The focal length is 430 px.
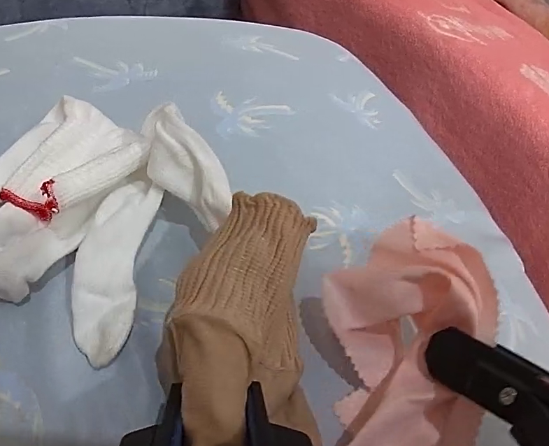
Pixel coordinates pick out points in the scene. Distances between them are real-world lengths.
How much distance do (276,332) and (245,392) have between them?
0.075ft

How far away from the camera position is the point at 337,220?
20.8 centimetres

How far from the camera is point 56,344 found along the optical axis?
0.413ft

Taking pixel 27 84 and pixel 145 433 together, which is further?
pixel 27 84

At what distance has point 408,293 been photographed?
0.475 feet

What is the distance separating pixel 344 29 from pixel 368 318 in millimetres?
403

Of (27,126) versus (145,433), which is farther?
(27,126)

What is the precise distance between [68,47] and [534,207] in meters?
0.415

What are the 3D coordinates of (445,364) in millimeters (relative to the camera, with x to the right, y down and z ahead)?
(57, 44, 127)

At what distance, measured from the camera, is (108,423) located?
11.5cm

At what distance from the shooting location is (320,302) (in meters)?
0.173

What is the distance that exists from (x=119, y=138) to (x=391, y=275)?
11.9 centimetres

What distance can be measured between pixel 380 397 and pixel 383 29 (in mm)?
400

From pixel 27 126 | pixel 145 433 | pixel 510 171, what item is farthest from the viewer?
pixel 510 171

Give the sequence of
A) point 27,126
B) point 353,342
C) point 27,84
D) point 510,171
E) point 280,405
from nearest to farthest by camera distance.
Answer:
point 280,405 → point 353,342 → point 27,126 → point 27,84 → point 510,171

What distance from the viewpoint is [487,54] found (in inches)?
15.11

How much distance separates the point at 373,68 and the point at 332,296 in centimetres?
36.8

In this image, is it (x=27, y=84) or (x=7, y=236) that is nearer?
(x=7, y=236)

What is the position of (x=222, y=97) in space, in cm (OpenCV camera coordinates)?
(-2.9, -7.4, 24.5)

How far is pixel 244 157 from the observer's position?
0.706 ft

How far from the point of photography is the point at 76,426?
112mm

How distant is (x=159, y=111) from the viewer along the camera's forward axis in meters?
0.167

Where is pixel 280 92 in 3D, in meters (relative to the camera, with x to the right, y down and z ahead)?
(0.005, -0.084, 0.269)
